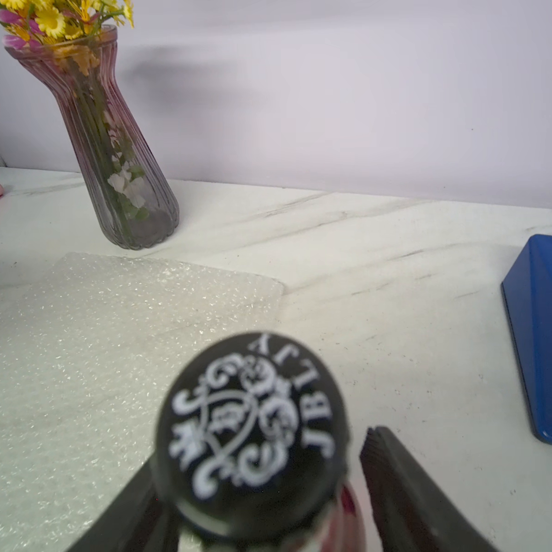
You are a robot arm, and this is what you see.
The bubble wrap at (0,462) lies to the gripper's left.
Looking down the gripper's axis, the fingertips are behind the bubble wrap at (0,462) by 9 cm.
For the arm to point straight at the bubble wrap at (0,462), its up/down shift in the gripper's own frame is 15 cm down.
